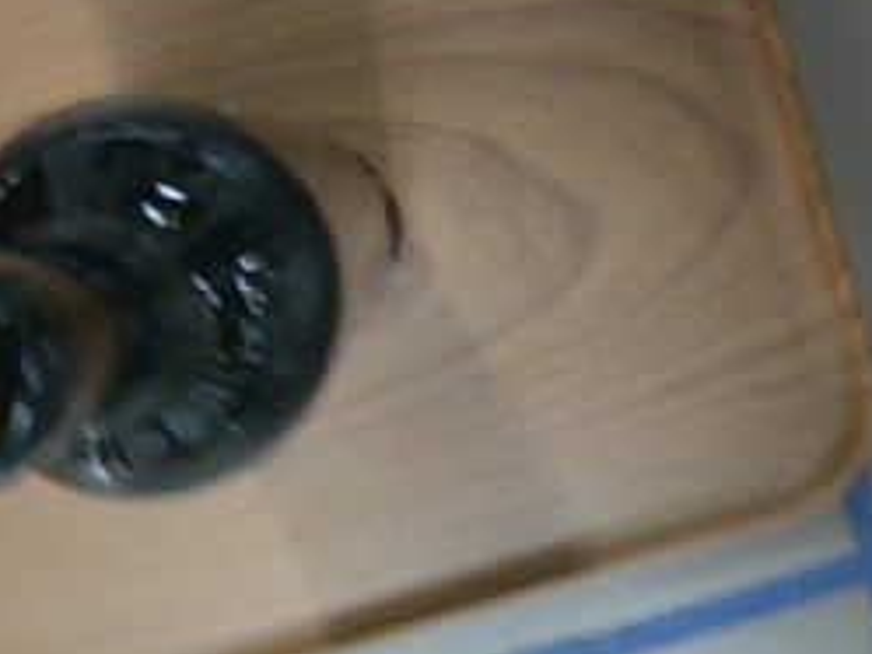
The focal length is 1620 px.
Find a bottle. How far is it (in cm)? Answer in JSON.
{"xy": [127, 309], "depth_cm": 23.7}
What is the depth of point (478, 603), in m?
0.456
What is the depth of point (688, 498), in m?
0.448
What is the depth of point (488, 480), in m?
0.449
